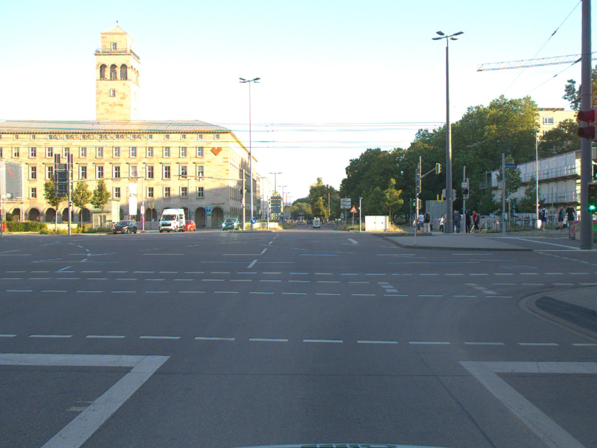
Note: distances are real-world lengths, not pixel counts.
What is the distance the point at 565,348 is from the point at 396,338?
2098mm

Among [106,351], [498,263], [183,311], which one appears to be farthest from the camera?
[498,263]

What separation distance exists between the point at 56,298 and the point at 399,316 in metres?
6.35

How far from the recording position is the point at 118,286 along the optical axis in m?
13.2

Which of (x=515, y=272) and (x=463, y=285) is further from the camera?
(x=515, y=272)

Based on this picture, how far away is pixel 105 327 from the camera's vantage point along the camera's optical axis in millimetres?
8550

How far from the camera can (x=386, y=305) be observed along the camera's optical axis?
35.5 feet

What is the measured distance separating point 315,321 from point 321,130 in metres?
30.9

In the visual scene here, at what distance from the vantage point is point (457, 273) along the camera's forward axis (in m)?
16.2

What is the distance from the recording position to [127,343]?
7.37 m

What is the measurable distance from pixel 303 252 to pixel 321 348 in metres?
16.6

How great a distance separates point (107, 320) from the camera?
8970 millimetres

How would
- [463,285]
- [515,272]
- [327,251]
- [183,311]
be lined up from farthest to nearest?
[327,251] > [515,272] > [463,285] > [183,311]

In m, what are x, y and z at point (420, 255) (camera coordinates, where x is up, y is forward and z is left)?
(-1.11, 21.83, -4.45)

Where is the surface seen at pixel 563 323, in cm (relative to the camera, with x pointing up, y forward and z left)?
(-146, 917, -409)

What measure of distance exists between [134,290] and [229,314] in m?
3.69

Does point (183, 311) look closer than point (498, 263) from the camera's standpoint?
Yes

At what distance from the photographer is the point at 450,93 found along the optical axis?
45834 millimetres

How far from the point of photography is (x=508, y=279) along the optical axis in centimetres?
1498

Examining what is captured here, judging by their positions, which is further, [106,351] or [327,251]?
[327,251]

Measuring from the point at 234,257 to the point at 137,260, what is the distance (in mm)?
3365

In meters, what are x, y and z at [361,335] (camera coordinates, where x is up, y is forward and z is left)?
(-1.43, 8.09, -0.85)

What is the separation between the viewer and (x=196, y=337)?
7.82 m
